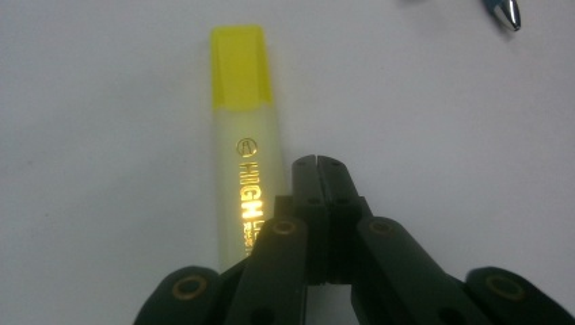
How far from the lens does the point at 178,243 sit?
0.349ft

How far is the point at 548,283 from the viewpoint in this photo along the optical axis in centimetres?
11.1

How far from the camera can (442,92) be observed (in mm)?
137

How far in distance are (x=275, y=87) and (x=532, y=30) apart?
0.14m

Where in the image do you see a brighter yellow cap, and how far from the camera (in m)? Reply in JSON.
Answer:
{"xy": [240, 71], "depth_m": 0.118}

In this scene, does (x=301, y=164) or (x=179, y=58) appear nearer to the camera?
(x=301, y=164)

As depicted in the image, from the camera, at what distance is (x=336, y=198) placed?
78 millimetres

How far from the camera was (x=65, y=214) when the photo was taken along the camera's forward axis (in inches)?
4.21

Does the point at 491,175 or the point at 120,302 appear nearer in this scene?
the point at 120,302

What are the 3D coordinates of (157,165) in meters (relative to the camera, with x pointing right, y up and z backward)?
(-0.050, -0.002, -0.115)

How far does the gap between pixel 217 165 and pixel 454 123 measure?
106 millimetres

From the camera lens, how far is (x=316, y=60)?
0.451ft

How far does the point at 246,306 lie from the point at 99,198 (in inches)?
3.47

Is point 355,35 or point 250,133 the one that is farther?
point 355,35

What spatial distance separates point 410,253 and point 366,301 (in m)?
0.01

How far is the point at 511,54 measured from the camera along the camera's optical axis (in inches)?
5.80

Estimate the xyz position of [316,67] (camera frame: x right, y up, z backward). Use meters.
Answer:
(0.014, 0.044, -0.136)

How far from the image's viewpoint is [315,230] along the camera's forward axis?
0.07 meters
